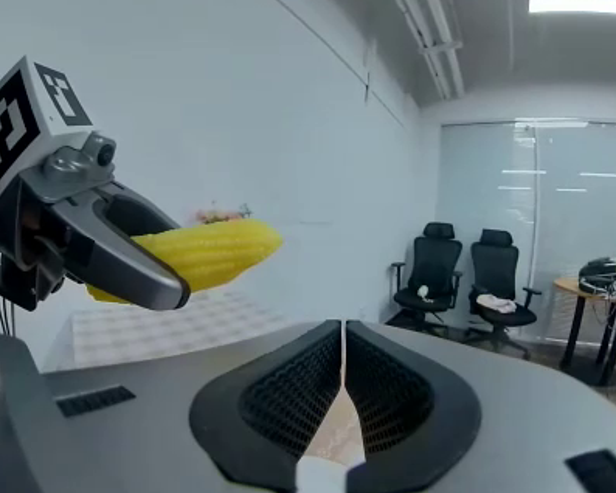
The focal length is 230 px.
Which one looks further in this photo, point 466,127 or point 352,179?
point 466,127

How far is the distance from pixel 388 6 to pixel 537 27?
173.5 cm

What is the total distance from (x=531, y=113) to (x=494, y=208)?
44.28 inches

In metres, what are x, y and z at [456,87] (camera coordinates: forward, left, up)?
(1.800, -1.547, 1.660)

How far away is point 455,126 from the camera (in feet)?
6.79

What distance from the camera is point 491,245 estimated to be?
187.2 cm

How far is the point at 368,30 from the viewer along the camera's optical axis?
1336 millimetres

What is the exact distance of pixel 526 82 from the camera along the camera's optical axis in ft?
4.72

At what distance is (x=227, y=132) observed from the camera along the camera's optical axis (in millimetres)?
834

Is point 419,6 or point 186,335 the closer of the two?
point 186,335

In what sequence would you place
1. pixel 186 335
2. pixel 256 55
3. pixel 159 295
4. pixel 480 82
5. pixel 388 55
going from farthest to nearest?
pixel 480 82, pixel 388 55, pixel 256 55, pixel 186 335, pixel 159 295

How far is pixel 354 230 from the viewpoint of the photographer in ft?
5.23

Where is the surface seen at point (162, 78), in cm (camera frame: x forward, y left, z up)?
(61.3, 51.0, 52.3)

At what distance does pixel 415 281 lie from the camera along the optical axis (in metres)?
2.25

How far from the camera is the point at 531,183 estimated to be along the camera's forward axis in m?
1.63

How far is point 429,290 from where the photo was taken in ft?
7.03

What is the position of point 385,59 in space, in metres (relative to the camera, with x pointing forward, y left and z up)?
(1.590, -0.641, 1.646)

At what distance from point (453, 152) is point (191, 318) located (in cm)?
271.4

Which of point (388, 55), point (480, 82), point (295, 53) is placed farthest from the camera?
point (480, 82)

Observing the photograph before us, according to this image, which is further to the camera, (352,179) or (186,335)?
(352,179)

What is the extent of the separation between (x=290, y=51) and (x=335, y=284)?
1374 mm

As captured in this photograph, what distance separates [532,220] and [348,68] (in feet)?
7.33

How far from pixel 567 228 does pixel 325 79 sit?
8.397ft
